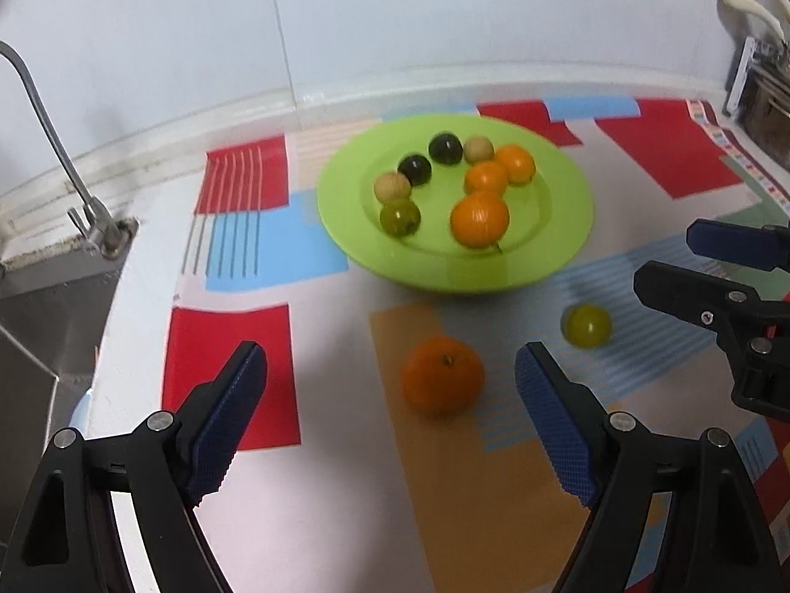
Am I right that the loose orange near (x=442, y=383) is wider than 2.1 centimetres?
yes
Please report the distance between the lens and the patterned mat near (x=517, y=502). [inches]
approximately 5.7 inches
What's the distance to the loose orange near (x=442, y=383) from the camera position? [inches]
approximately 6.5 inches
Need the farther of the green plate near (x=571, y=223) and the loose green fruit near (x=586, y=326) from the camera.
the green plate
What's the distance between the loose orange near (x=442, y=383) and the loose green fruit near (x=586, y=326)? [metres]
approximately 0.092 metres
